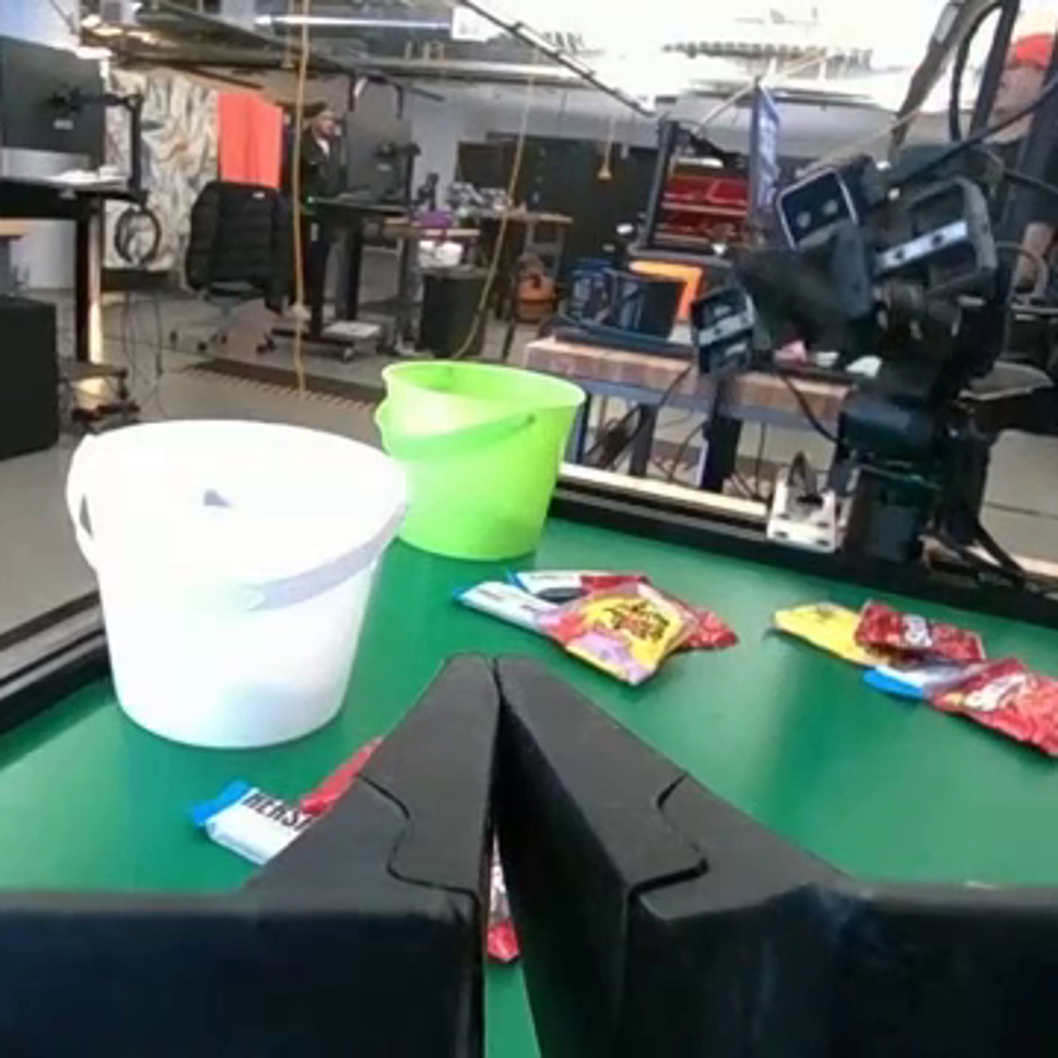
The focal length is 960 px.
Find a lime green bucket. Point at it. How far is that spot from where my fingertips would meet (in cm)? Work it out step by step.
Where the fingertips would meet: at (500, 704), depth ~ 11.0 cm
Lime green bucket: at (474, 421), depth ~ 63.4 cm
Ahead = object depth - fingertip depth = 63.4 - 11.0 = 52.4 cm
Right of the fingertips ~ 3.1 cm
Down from the fingertips ~ -9.6 cm
Straight-line distance = sqrt(ahead**2 + right**2 + down**2) = sqrt(52.4**2 + 3.1**2 + (-9.6)**2) = 53.4 cm
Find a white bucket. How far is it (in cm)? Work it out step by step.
Position in the image: (239, 618)
Opposite edges: (97, 573), (369, 596)
Size in pixels = sqrt((369 - 97)**2 + (596 - 573)**2) = 273 px
Real size ~ 11.7 cm
Depth = focal length * real size / size in pixels = 960 * 11.7 / 273 = 41.1 cm
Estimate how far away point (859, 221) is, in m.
0.553
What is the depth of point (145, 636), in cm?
40.5
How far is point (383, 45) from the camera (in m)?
4.865
